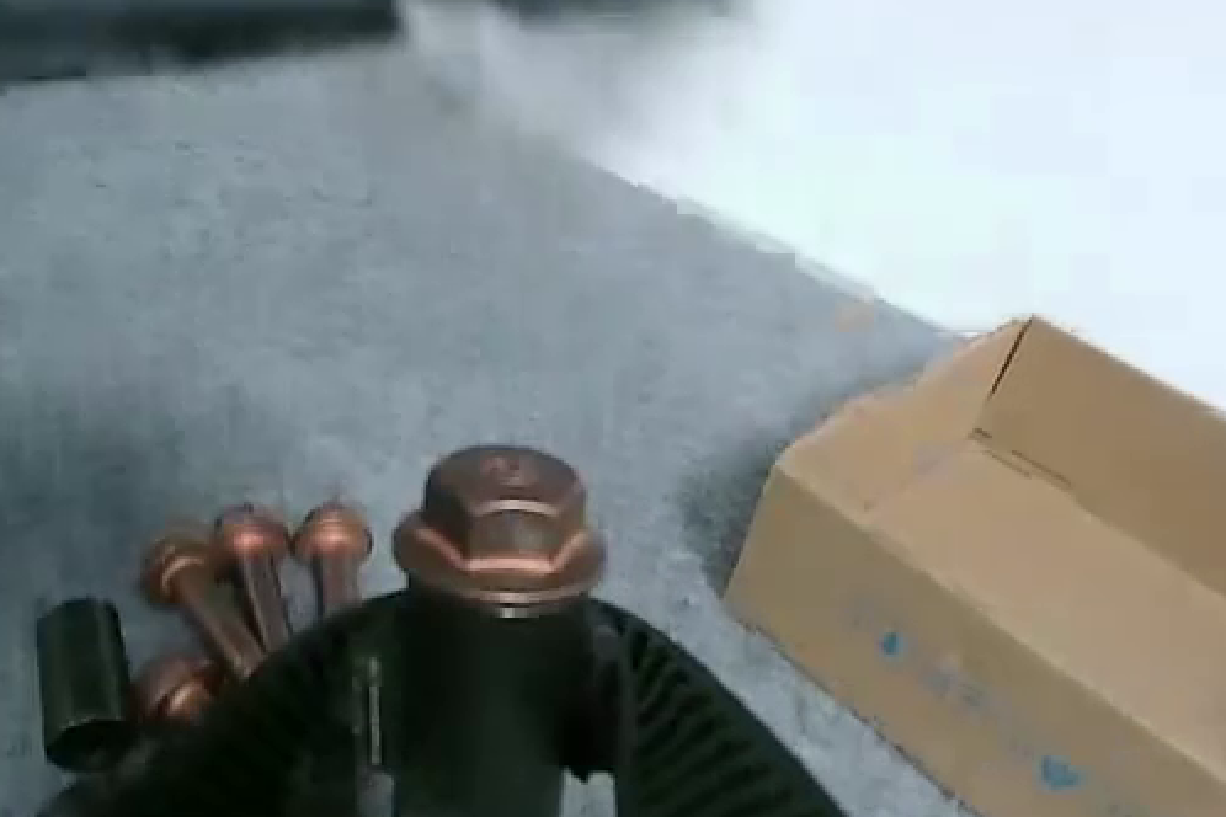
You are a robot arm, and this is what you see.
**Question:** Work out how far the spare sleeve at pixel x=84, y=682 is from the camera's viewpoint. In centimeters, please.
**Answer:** About 23.1 centimeters.

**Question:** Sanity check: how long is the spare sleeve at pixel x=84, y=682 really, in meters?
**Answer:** About 0.039 meters.

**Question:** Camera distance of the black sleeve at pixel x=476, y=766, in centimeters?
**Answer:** About 10.6 centimeters.

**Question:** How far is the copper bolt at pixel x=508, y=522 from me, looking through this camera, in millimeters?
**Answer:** About 98 millimeters.

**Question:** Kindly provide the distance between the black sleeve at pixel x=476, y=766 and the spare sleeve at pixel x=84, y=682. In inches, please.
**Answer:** About 6.1 inches.

